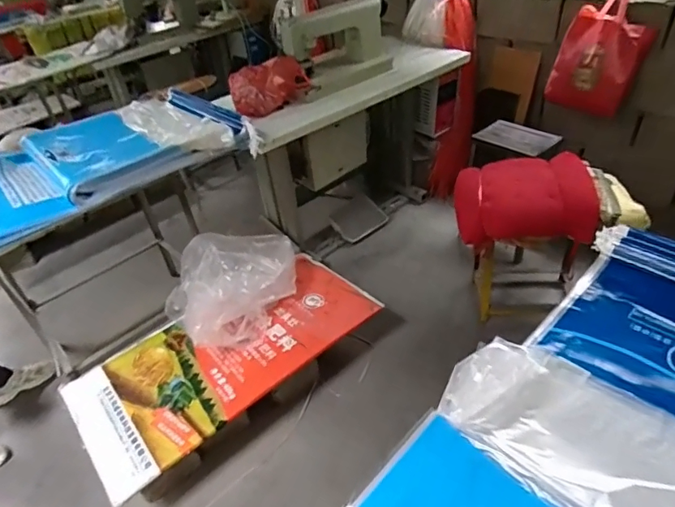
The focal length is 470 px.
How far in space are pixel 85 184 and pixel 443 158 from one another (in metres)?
1.84

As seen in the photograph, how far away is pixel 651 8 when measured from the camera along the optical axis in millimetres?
1736

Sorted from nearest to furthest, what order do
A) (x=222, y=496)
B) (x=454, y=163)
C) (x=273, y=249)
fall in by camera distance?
(x=222, y=496)
(x=273, y=249)
(x=454, y=163)

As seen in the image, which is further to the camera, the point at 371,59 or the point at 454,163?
the point at 454,163

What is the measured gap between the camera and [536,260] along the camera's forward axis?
2.05 meters

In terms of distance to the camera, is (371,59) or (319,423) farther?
(371,59)

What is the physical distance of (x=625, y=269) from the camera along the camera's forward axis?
0.88 meters

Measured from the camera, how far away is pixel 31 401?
5.979 ft

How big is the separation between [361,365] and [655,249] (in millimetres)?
1103

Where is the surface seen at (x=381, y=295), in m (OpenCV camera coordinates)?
(0.218, 0.206, 2.301)

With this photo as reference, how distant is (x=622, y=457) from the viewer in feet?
2.03

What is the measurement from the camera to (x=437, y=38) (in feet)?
7.48

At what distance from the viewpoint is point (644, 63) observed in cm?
185.8

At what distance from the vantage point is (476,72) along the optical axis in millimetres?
2410

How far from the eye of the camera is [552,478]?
605mm

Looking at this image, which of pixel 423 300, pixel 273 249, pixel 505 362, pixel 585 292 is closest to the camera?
pixel 505 362

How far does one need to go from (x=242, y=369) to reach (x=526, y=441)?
107.7 cm

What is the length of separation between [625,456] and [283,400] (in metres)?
1.20

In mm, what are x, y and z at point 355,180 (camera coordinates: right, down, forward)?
(100, -396, 2546)

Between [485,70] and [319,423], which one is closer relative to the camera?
[319,423]

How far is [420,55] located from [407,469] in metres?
1.93

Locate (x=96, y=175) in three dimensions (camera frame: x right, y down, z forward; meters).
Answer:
(-0.676, -0.220, 1.312)

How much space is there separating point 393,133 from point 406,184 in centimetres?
31.3
